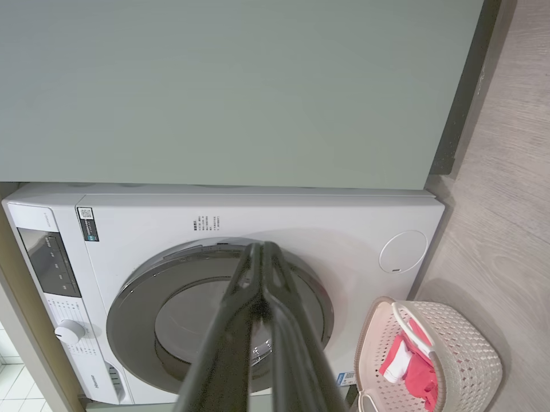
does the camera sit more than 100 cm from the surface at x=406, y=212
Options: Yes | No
No
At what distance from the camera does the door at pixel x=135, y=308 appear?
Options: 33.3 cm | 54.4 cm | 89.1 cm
54.4 cm
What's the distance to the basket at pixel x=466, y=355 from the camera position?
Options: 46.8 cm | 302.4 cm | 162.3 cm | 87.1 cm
46.8 cm
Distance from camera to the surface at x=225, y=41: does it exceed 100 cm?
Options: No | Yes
No
